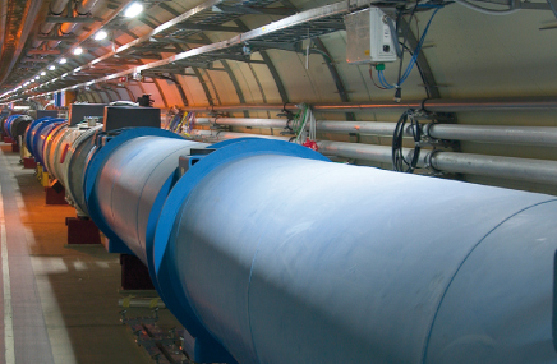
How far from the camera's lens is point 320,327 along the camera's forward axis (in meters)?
2.29

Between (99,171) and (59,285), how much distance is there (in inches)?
69.4

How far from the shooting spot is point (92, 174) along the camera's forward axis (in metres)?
7.77

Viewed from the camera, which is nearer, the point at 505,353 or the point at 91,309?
the point at 505,353

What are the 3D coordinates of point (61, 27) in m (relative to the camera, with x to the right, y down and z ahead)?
(-4.84, -3.46, 16.32)

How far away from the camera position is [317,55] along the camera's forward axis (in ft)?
38.0

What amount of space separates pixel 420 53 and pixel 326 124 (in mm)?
2545

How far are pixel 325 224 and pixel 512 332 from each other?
101cm

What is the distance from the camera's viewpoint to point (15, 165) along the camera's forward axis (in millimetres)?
25411

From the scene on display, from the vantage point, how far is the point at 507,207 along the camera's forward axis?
2.10m

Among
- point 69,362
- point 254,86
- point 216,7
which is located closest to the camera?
point 69,362

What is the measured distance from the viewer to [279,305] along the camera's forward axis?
2.57m

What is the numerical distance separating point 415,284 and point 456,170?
20.0 feet

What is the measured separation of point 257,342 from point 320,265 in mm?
561

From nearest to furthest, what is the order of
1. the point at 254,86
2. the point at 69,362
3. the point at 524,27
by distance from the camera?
the point at 69,362, the point at 524,27, the point at 254,86

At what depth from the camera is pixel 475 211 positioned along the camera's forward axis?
2136 mm

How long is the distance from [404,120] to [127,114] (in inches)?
152

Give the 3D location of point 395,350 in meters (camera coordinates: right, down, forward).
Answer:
(0.29, 0.43, 1.92)

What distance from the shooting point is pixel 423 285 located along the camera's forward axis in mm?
1941

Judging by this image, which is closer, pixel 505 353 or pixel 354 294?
pixel 505 353

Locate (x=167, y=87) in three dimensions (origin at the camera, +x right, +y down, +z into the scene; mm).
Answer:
(-3164, -2704, 21095)

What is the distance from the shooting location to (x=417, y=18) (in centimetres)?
788

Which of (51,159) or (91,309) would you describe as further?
(51,159)
